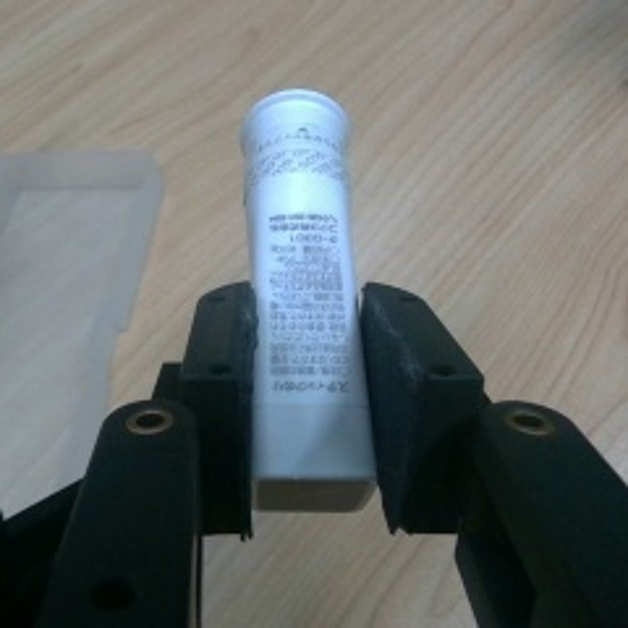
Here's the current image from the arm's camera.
grip width for the white tube at [312, 440]:
18 mm
